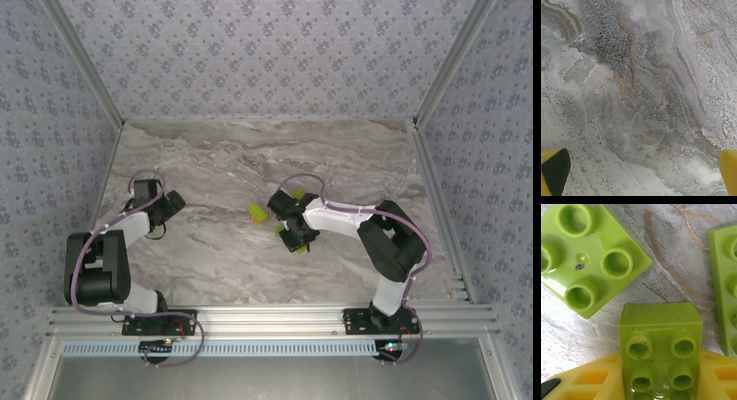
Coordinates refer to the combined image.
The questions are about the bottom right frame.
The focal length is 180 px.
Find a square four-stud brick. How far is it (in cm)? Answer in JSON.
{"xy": [579, 248], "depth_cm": 5.7}
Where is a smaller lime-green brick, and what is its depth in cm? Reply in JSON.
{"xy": [660, 322], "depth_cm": 6.7}
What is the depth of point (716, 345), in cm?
9.4
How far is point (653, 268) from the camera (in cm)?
7.8
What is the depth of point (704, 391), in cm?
6.4
